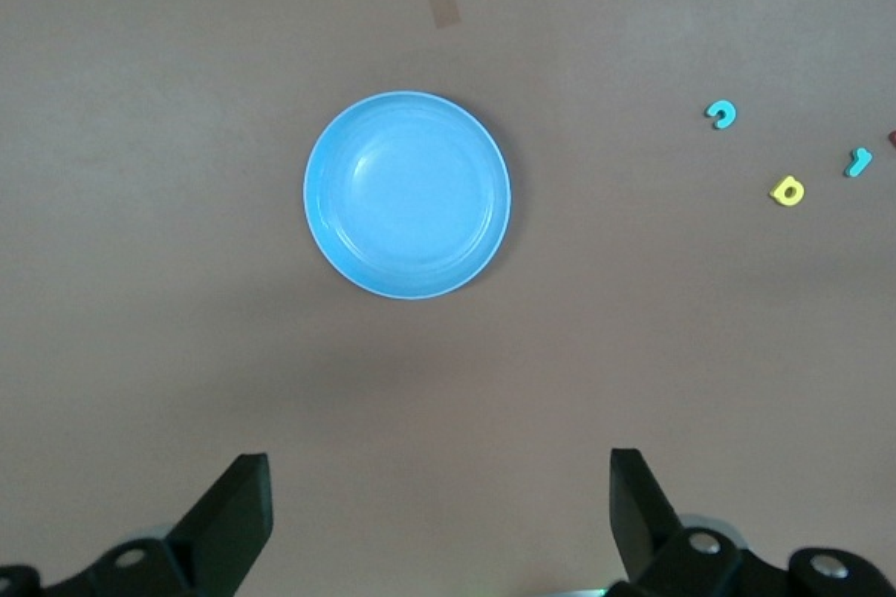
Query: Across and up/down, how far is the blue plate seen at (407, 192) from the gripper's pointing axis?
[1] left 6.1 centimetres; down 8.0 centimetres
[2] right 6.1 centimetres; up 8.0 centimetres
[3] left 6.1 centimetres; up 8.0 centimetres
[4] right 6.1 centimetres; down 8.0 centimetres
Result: [3]
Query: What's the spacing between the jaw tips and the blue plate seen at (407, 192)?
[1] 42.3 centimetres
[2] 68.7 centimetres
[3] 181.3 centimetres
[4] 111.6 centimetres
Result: [1]
